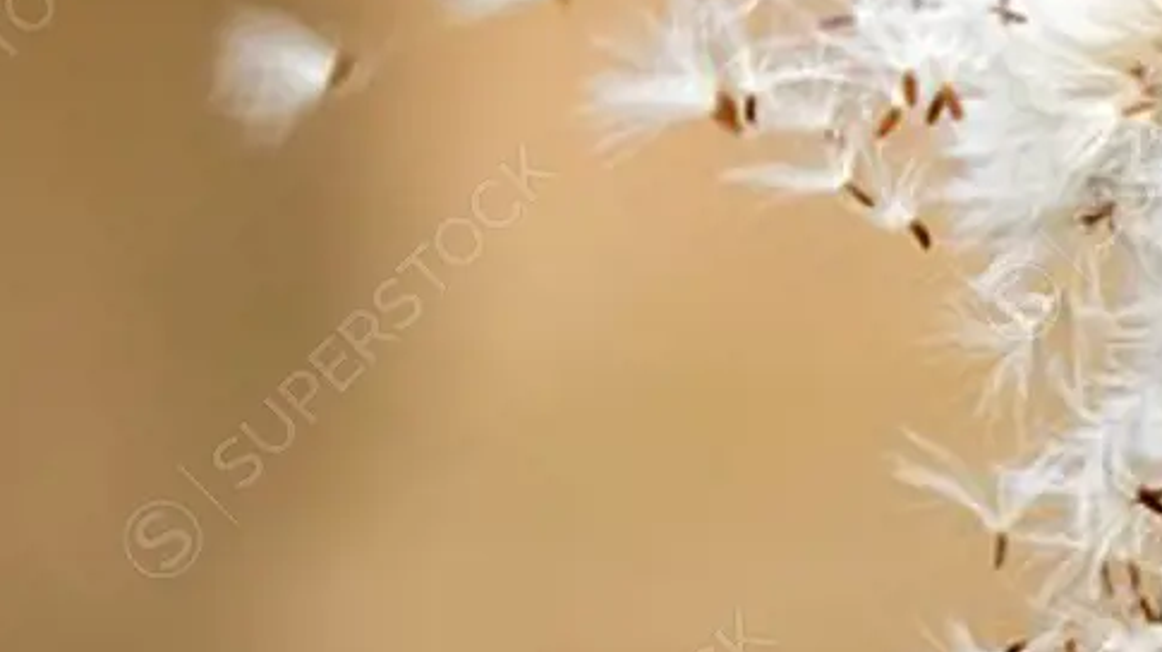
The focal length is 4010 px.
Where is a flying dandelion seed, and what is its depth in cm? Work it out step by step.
Position in the image: (276, 73)
Edge pixels: (216, 68), (358, 77)
Size in pixels = sqrt((358 - 216)^2 + (77 - 68)^2) = 142 px
Actual size ≈ 1.0 cm
Distance from the camera = focal length * actual size / size in pixels = 4010 * 1.0 / 142 = 28.2 cm
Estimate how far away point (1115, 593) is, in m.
0.258
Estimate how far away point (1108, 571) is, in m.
0.258
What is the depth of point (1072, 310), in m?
0.253
